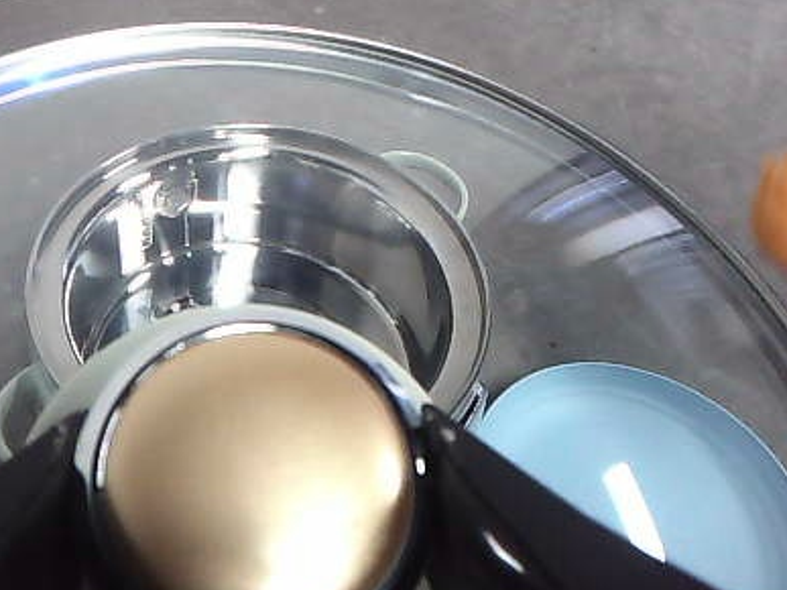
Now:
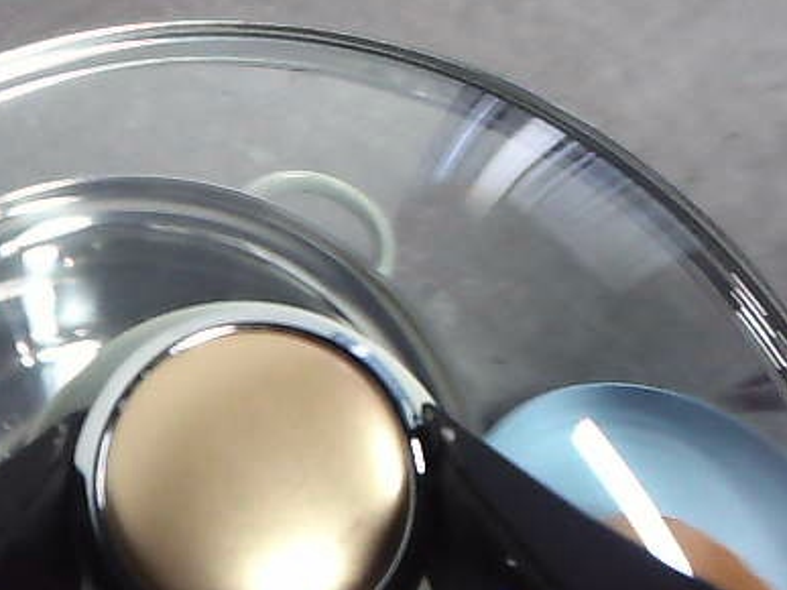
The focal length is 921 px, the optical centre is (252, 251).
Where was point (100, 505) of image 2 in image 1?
moved
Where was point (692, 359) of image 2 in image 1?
[724, 380]
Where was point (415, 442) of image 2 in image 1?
on the gripper
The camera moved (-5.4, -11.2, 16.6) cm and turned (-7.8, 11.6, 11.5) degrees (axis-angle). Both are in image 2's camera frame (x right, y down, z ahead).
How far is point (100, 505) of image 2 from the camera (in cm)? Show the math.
In image 1: it moved, so can't triangulate
Estimated depth ≈ 10.8 cm
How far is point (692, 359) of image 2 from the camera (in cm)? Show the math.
In image 1: (724, 380)
Lens distortion: small
Without the rotation = (724, 380) rotated by (7.8, -11.6, -11.5) degrees = (510, 178)
Shift in x = 510 - 692 = -182 px
Pixels from centre = 510 - 252 = 258 px
Depth = (focal length * move right - pixels from centre * move ahead) / shift = (921 * (-5.4) - 258 * 16.6) / (-182) = (-4973.4 - 4282.8) / (-182) = -9256.2 / (-182) = 50.9 cm
